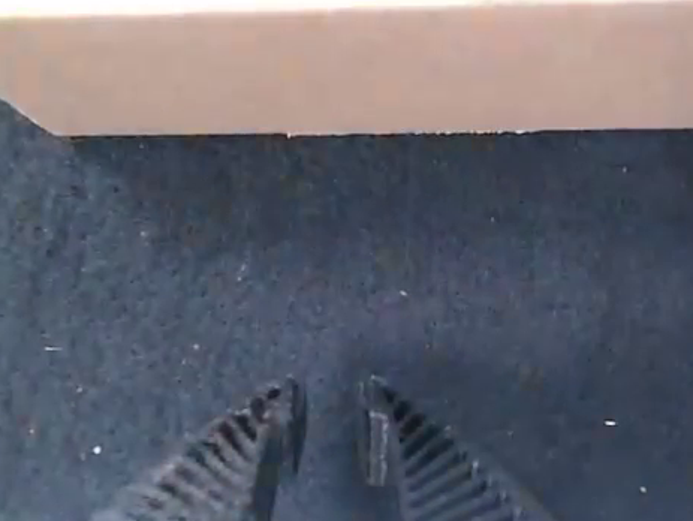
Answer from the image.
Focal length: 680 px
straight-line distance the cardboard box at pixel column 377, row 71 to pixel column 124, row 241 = 7.7cm
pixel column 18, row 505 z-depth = 16.1cm
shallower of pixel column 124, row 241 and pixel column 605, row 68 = pixel column 605, row 68
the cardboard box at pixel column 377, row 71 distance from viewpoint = 13.2cm
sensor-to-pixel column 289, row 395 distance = 12.2cm
